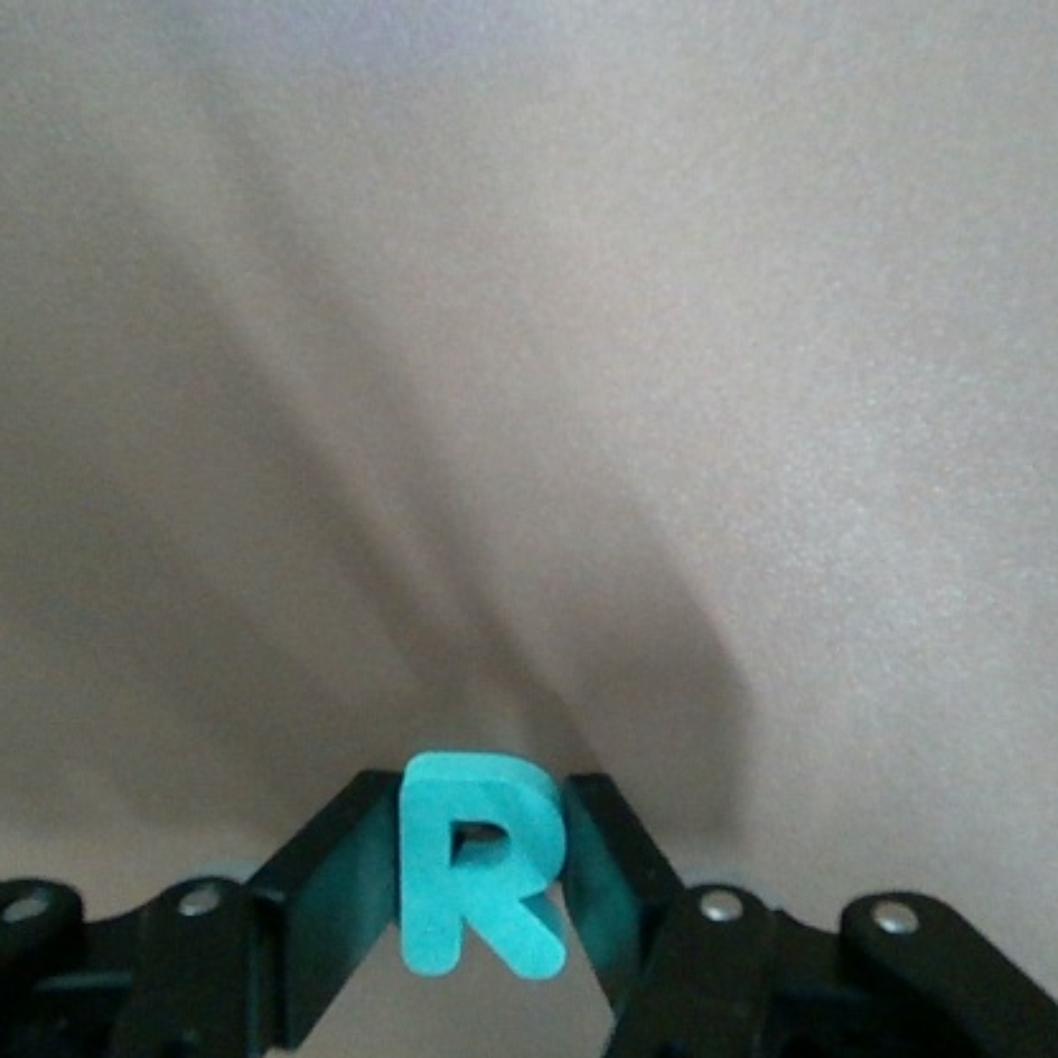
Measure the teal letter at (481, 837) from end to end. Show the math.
Actual size ≈ 2.6 cm
Edge pixels: (481, 754), (481, 937)
Size in the image = 937 − 754 = 183 px
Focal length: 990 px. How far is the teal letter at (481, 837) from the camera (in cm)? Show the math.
Distance from the camera = focal length × actual size / size in the image = 990 × 2.6 / 183 = 14.1 cm
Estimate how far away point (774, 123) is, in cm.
12.9
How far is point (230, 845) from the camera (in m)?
0.151
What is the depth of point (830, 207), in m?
0.131
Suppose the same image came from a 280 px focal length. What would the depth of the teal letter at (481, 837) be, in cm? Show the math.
Distance from the camera = focal length × actual size / size in the image = 280 × 2.6 / 183 = 4.0 cm
